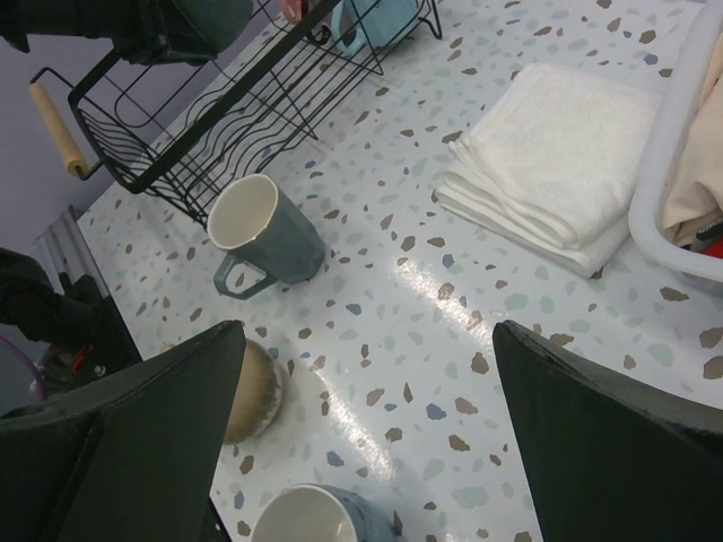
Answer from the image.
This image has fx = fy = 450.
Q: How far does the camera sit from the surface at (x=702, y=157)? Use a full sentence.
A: Measured from the camera, the surface at (x=702, y=157) is 27.7 cm away.
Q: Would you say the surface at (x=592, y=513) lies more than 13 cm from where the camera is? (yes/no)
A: No
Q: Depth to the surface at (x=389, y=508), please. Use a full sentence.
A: Along the camera's viewing axis, the surface at (x=389, y=508) is 36.7 cm out.
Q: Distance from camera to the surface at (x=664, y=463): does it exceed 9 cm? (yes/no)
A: No
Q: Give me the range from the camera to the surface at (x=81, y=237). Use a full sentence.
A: The z-distance from the camera to the surface at (x=81, y=237) is 73.3 cm.
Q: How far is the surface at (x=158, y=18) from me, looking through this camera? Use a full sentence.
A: The camera's distance to the surface at (x=158, y=18) comes out to 46.3 cm.
